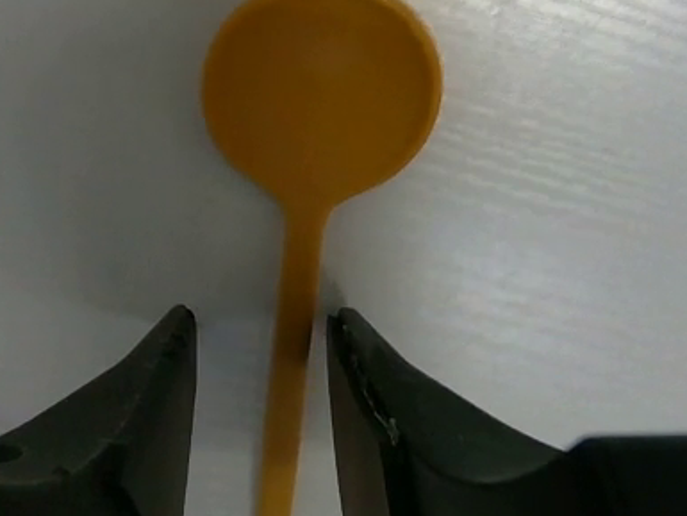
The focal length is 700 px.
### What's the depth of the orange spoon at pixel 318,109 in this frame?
125 mm

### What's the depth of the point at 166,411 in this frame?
106 mm

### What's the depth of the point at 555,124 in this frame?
134 mm

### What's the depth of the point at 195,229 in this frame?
140 mm

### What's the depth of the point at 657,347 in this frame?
159 mm

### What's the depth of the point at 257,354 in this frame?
155 mm

